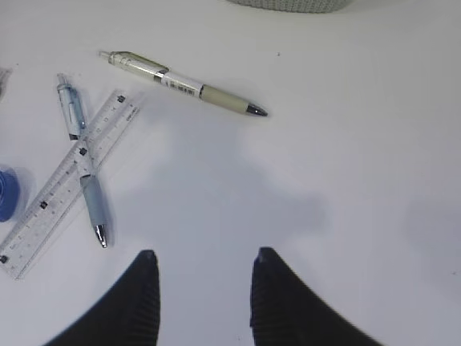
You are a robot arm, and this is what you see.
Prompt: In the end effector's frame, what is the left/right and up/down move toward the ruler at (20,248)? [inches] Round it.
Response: 5 inches left / 4 inches down

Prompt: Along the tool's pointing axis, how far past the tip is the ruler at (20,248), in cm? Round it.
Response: 15 centimeters

